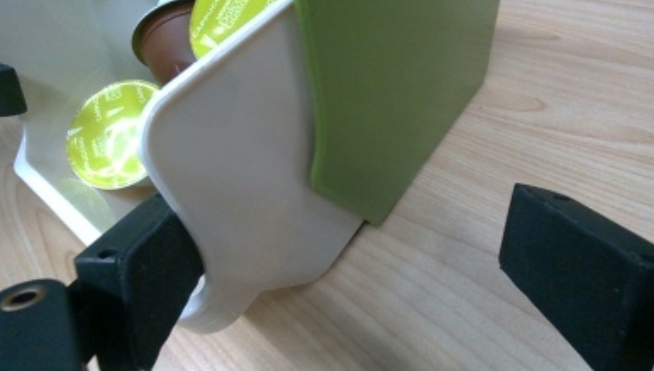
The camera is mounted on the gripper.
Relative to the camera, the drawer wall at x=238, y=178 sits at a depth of 3 inches.
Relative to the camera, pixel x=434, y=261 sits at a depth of 6 inches.
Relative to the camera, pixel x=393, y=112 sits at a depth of 5 inches.
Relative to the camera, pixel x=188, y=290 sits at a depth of 3 inches.
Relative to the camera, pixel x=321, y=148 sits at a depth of 4 inches.
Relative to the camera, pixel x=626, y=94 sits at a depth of 8 inches.
